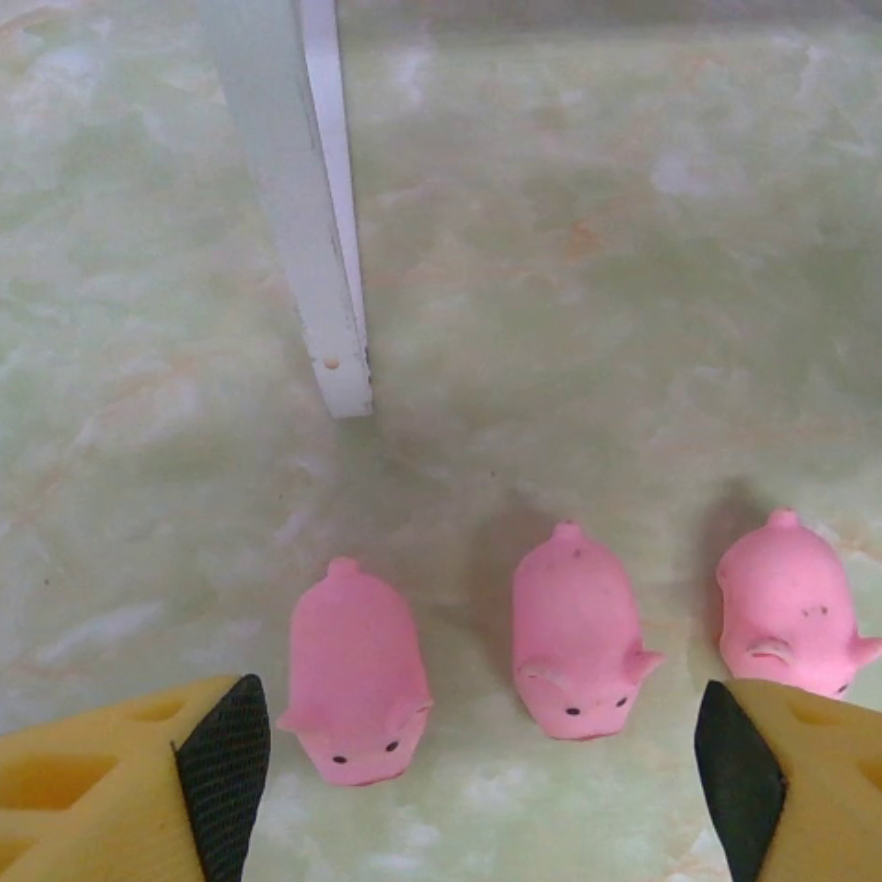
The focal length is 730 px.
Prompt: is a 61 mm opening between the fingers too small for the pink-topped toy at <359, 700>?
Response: no

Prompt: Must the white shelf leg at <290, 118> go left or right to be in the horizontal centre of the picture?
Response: right

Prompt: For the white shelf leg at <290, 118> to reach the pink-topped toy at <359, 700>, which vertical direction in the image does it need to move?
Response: down

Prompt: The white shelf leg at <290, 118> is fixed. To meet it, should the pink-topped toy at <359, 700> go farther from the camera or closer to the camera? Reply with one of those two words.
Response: closer

